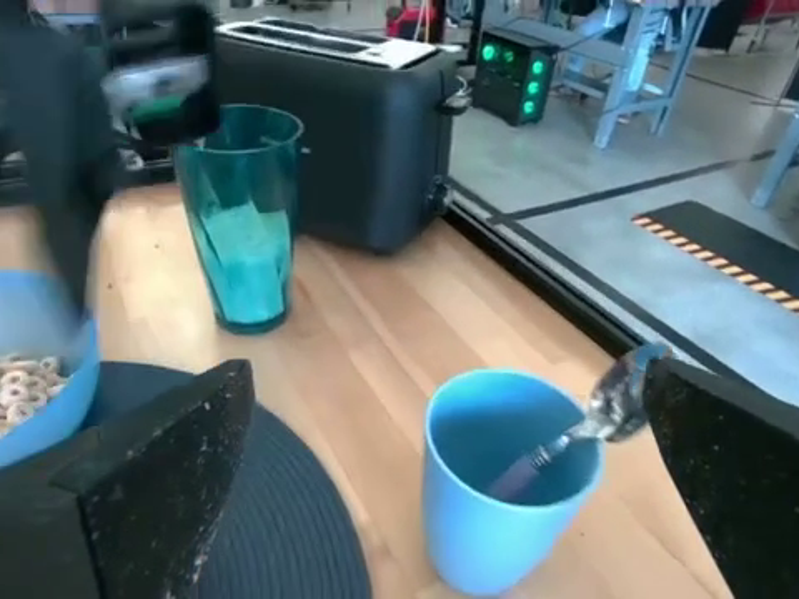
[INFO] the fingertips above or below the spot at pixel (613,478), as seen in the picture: above
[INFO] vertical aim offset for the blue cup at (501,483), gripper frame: down: 12.2 cm
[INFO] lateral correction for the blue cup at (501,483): right
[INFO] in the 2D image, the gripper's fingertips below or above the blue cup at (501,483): above
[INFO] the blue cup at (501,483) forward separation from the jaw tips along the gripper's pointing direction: 11.7 cm
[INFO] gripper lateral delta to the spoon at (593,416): right: 7.6 cm
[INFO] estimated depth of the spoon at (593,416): 23.0 cm
